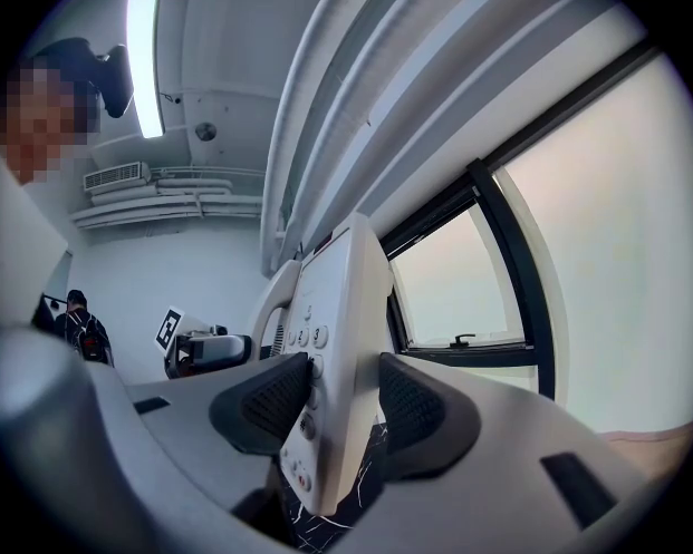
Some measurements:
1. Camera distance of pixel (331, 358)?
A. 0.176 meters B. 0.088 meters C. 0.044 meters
B
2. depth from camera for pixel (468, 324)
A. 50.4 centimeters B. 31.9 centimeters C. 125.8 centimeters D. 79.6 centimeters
D
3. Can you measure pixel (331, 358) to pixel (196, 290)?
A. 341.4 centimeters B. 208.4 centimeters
B
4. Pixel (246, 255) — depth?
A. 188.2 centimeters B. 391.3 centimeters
A
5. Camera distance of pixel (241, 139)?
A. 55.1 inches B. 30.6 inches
A
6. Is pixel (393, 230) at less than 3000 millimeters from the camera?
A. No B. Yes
B
